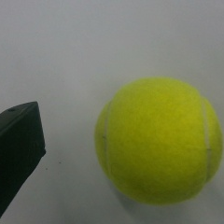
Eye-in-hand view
Could you tell me the width of the yellow tennis ball seen at (x=159, y=140)? Answer: about 5.9 cm
Please report the distance between the lens and the yellow tennis ball seen at (x=159, y=140). Answer: about 8.0 cm
